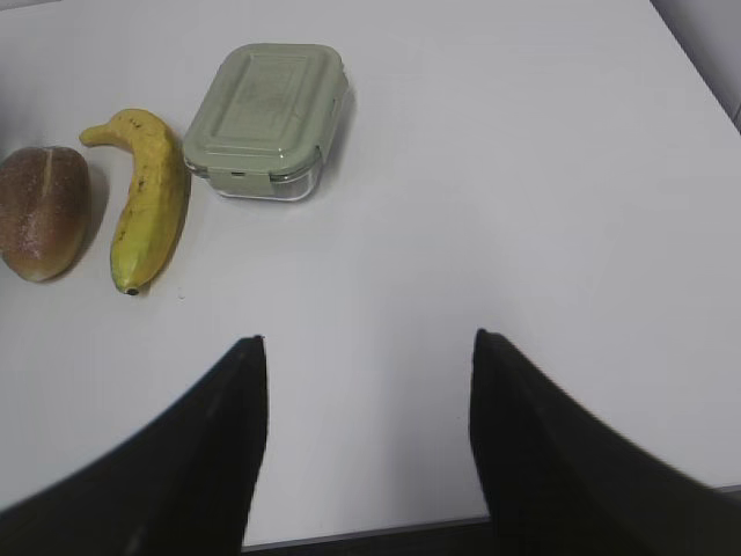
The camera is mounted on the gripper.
**From the spot where the gripper fingertips meet, where is the bread? I want three numbers in cm, along the camera axes x right, y down, z forward.**
(-23.3, -7.8, 28.8)

**Determine the vector, in cm, from the camera's origin to the smooth sage lid, with components along x right, y down, z forward.**
(-8.1, -10.0, 41.9)

**Determine where the banana lies with respect to the gripper's fingertips, reporting x, y, z in cm with camera axes x right, y down, z forward.**
(-16.0, -3.8, 28.2)

